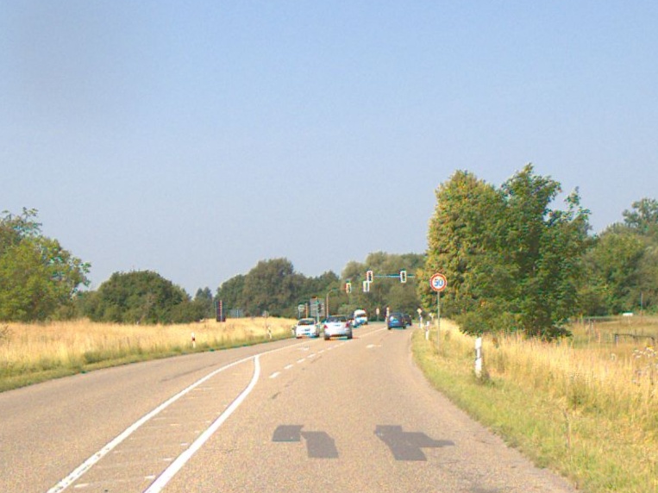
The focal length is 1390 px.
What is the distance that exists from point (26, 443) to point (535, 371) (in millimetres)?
16206

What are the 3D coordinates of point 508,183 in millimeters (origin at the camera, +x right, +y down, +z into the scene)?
(6318, -2106, 49263)

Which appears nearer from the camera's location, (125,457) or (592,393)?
(125,457)

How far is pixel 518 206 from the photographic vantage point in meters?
47.9

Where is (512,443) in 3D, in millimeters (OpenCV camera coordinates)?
(2253, 2308, 17046)

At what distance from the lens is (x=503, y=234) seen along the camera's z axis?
48374 mm

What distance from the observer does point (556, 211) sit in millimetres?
50229

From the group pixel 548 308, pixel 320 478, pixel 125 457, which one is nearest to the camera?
pixel 320 478

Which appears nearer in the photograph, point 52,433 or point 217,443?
point 217,443

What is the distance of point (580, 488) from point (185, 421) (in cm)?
887

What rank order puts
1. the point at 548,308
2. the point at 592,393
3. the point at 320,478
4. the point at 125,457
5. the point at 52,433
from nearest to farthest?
the point at 320,478 < the point at 125,457 < the point at 52,433 < the point at 592,393 < the point at 548,308

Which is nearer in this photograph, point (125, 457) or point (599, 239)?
point (125, 457)

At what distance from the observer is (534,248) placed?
4872cm

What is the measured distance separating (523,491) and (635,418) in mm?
7883

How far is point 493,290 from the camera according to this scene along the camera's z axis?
160ft

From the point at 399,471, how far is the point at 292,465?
1.13m

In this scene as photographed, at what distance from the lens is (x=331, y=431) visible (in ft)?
60.9

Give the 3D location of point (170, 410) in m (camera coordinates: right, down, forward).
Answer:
(-2.60, 2.56, 22.69)

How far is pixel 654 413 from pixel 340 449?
5.32 m

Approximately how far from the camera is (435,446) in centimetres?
1675

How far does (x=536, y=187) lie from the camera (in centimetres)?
4841

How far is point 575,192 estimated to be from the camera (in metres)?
48.5

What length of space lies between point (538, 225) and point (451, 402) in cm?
2446
